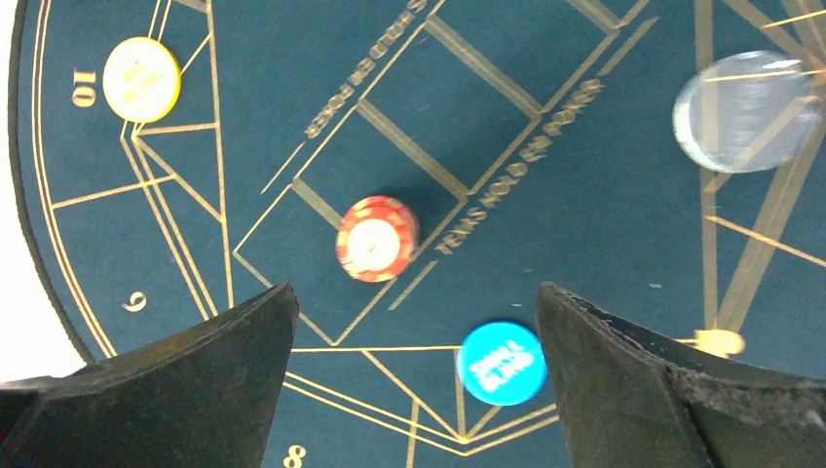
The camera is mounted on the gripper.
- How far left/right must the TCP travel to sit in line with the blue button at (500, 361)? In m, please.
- right: 0.050m
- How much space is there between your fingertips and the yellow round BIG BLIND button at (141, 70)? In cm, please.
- approximately 24.5cm
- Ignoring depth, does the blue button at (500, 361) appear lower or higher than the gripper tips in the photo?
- lower
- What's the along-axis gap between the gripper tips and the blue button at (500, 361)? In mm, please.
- approximately 22mm
